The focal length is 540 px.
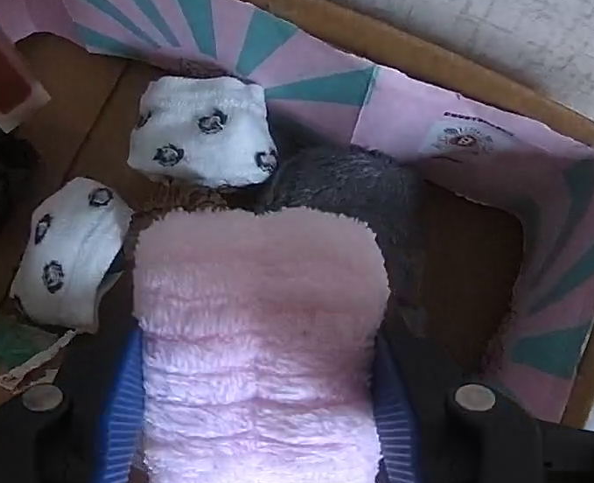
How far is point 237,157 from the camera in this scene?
8.94 inches

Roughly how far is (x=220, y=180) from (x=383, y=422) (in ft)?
0.507

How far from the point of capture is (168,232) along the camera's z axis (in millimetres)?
109

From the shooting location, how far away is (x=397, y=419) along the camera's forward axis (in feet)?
0.282

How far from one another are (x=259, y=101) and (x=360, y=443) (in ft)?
0.555

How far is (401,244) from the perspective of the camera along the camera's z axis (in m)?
0.237

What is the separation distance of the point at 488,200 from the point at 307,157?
0.094m

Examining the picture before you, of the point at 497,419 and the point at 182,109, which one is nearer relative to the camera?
the point at 497,419

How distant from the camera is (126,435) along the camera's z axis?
0.083 metres

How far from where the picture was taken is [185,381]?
10.0 centimetres

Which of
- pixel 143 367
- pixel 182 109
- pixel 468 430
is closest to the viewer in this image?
pixel 468 430

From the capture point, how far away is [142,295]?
102 mm

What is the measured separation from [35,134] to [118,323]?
20.9 cm

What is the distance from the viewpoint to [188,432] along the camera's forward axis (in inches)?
4.01

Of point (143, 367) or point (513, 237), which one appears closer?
point (143, 367)

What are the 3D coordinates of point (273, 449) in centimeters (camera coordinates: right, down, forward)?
(-0.4, 4.3, 10.4)

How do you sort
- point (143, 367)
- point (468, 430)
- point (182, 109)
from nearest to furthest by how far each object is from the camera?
point (468, 430) → point (143, 367) → point (182, 109)

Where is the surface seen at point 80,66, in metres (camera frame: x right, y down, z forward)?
(-0.121, -0.095, 0.271)

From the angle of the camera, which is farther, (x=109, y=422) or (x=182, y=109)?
(x=182, y=109)

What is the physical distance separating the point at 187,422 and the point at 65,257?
13.8 centimetres

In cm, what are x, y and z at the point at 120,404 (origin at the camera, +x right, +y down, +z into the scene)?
(-2.7, 2.7, 8.0)

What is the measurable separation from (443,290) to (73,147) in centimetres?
20.2

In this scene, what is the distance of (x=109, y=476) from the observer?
7.0 centimetres
